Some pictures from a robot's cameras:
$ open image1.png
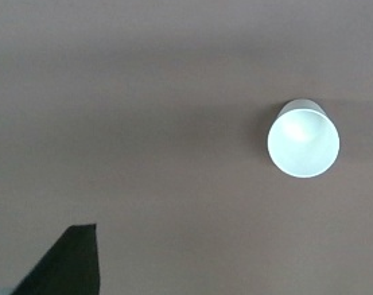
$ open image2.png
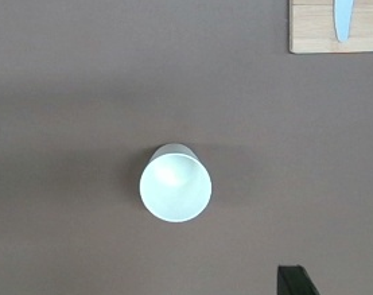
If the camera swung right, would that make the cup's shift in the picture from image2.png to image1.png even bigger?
no

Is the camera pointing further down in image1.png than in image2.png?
yes

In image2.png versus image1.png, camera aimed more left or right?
right

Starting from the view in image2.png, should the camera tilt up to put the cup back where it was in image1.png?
no

